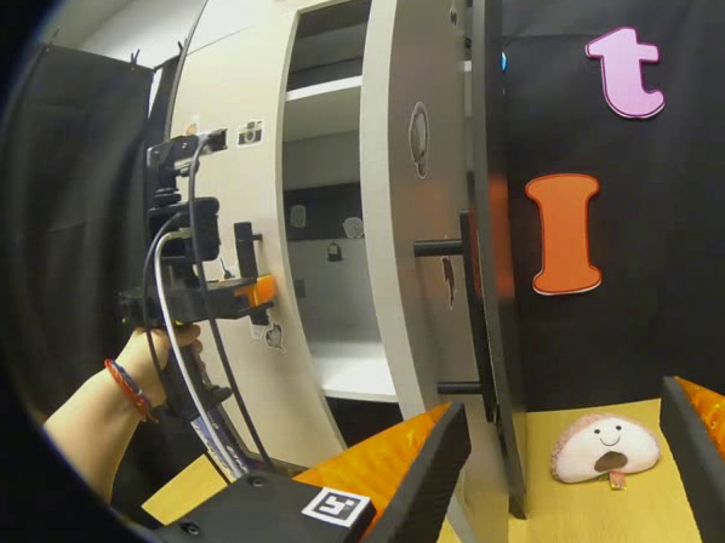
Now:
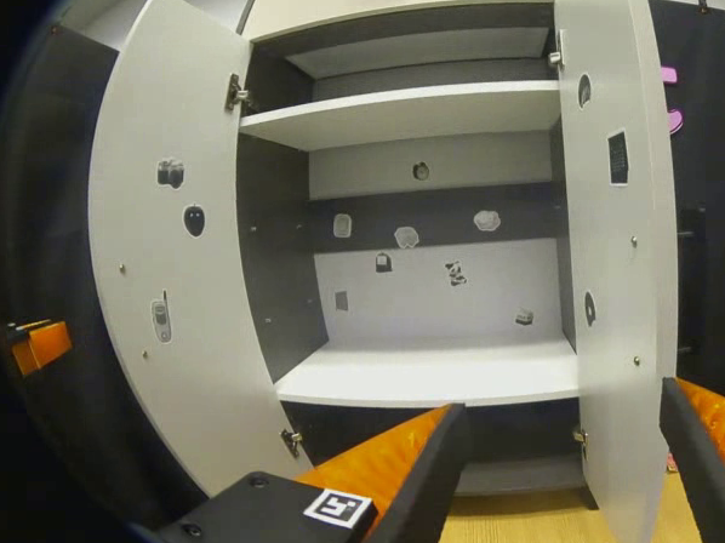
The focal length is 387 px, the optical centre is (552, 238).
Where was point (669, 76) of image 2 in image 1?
[649, 55]
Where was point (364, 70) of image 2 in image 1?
[316, 66]
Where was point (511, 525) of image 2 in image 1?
hidden
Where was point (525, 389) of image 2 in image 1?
hidden
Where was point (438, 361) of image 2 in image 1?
[370, 352]
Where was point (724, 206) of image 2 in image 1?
[712, 197]
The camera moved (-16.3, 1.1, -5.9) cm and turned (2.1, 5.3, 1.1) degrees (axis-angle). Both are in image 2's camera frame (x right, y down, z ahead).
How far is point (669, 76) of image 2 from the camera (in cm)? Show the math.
Same point in image 1: (649, 55)
Lens distortion: too large to triangulate
Depth by eye: about 93.3 cm
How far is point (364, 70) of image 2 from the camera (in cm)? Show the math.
Same point in image 1: (316, 66)
Lens distortion: too large to triangulate
Depth by eye: about 61.7 cm
